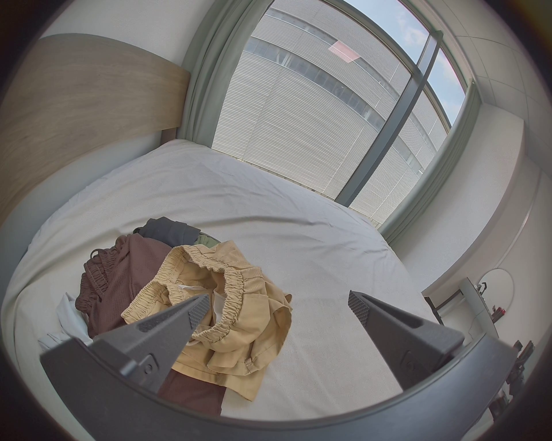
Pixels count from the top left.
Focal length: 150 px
Need depth of point (375,129) from the camera. Use millimeters. Roughly is fine.

~1117 millimeters.

Camera distance of point (215,151)? Use millimeters. Roughly is fine.

~997 millimeters.

Tell me how far into the scene point (159,243) sits, measured from the camera. Use millimeters. Roughly is fine.

~262 millimeters.

I want the one farther from the camera, point (381,139) or point (252,90).

Point (381,139).

Quick one: depth of point (305,197)? Use millimeters. Roughly is fine.

~1051 millimeters.

